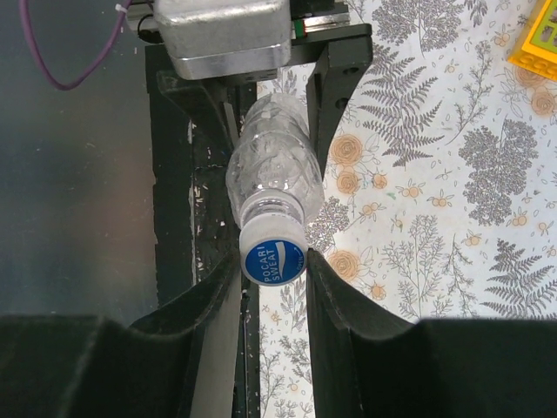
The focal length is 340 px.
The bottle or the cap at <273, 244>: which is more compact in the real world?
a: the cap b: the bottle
a: the cap
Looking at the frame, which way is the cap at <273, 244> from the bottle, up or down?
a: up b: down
b: down
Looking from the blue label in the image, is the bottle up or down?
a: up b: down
a: up
